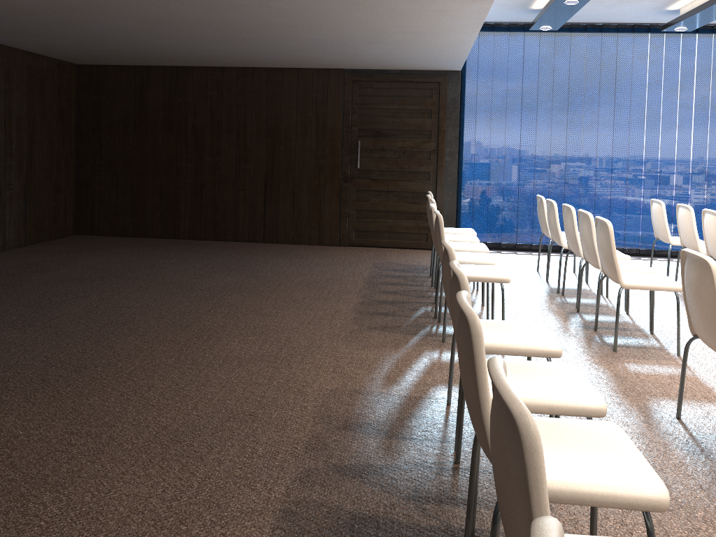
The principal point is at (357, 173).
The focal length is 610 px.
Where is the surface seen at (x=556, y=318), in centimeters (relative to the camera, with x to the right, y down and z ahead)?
(163, 119, 503)

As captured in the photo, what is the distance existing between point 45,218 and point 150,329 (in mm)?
4658

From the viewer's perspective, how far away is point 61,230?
8.53m

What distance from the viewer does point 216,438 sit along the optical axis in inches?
109

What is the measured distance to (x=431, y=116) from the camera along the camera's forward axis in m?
8.38

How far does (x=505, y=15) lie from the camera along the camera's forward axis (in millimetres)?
7999

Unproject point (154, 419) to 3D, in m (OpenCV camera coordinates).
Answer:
(-0.98, 1.18, 2.95)

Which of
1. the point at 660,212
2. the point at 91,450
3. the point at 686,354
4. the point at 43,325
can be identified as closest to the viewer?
the point at 91,450

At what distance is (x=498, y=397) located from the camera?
3.84 ft

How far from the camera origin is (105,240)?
27.8 ft

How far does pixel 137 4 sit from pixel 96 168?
4.51 metres

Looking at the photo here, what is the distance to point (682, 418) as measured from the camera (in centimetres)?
314

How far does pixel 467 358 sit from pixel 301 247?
6724mm

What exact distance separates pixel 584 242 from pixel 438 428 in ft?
8.45

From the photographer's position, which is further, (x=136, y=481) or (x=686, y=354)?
(x=686, y=354)

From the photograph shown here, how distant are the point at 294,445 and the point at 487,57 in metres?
6.71

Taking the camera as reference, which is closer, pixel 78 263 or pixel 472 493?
pixel 472 493

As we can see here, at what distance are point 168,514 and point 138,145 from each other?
23.6 feet

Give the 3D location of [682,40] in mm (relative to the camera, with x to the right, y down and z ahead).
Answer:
(4325, -1780, 8161)

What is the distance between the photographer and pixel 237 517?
7.15ft

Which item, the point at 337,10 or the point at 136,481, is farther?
the point at 337,10

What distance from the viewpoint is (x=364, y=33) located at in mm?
5890

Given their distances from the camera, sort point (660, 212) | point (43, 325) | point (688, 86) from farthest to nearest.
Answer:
point (688, 86) → point (660, 212) → point (43, 325)
